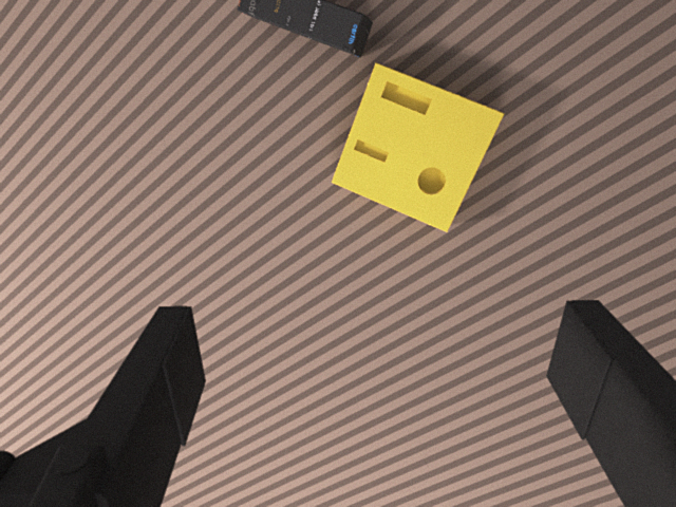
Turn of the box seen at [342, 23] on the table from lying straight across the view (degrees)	20
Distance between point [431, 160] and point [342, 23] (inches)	4
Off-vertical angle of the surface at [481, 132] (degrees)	90
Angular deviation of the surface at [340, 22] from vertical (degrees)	90
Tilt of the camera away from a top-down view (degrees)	22
